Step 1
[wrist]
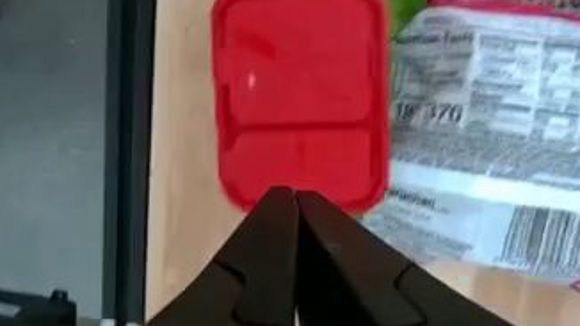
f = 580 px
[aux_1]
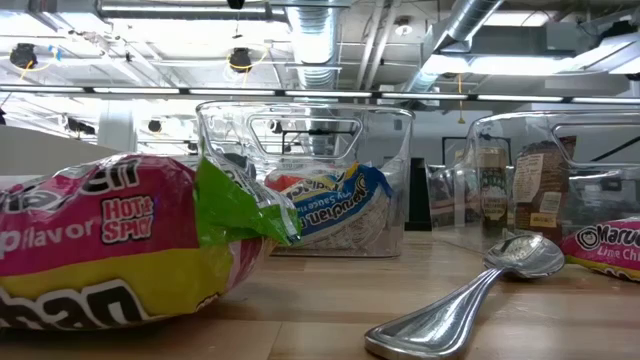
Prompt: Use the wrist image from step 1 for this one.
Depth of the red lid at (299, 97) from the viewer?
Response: 6.0 in.

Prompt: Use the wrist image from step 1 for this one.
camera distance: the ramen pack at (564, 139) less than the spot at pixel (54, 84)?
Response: Yes.

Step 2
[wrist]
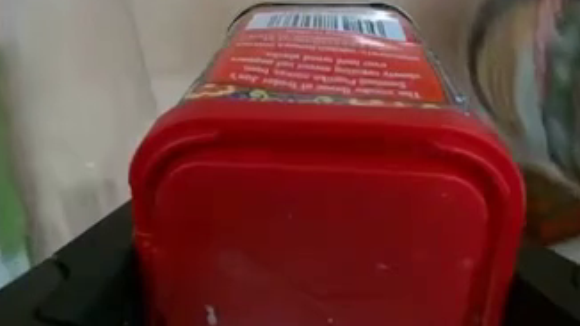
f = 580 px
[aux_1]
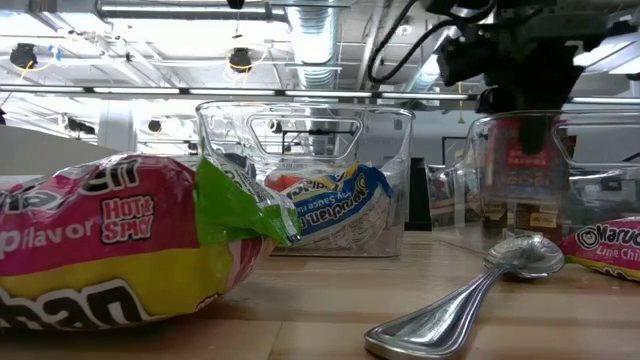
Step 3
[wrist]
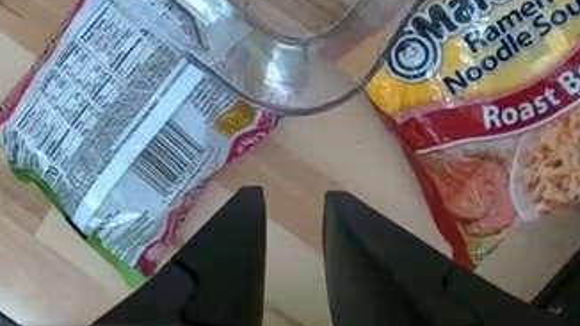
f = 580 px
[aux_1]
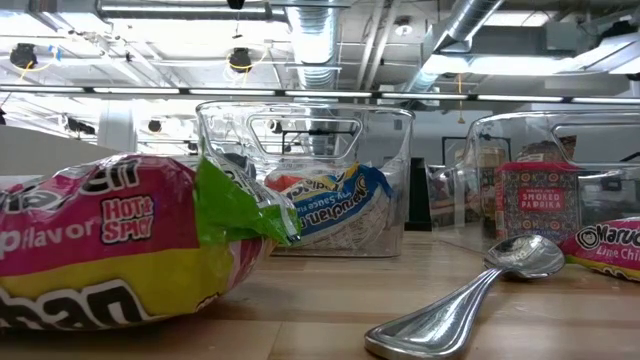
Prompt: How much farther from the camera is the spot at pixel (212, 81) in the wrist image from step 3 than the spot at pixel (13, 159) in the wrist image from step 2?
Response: 1.9 in.

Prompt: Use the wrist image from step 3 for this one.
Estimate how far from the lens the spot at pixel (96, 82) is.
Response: 9.7 in.

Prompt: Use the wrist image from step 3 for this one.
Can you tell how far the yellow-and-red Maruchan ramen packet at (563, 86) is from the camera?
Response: 9.5 in.

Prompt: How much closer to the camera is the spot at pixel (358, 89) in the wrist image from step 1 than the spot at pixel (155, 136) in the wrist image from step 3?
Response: 3.8 in.

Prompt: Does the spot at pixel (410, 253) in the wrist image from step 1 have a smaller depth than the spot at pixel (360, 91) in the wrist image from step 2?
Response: No.

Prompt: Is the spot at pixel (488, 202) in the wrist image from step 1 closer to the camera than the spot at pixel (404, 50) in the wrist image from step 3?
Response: Yes.

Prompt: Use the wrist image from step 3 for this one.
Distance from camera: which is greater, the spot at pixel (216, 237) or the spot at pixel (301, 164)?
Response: The spot at pixel (301, 164).

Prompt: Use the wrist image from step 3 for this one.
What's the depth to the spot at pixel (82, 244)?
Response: 12.3 in.

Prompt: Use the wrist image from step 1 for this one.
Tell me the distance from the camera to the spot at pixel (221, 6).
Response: 5.9 in.

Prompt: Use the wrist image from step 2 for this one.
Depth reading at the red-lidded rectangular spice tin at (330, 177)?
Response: 2.6 in.

